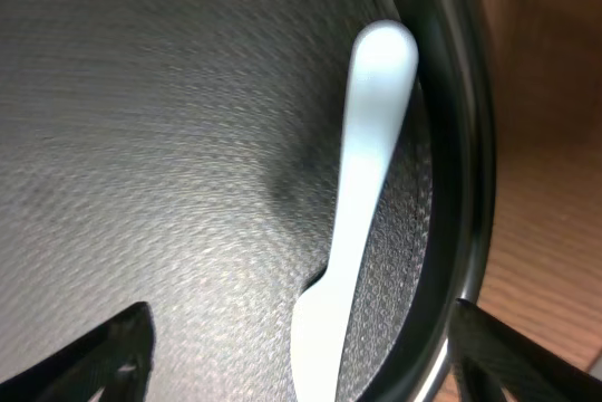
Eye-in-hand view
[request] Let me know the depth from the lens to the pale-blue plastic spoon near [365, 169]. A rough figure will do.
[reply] Its depth is about 14cm.
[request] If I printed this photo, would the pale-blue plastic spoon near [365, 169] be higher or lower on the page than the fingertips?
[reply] The pale-blue plastic spoon near [365, 169] is higher in the photo.
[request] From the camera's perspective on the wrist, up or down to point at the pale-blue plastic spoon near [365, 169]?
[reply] Go up to aim at the pale-blue plastic spoon near [365, 169].
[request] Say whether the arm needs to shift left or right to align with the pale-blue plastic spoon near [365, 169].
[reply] Right, judging by the image.
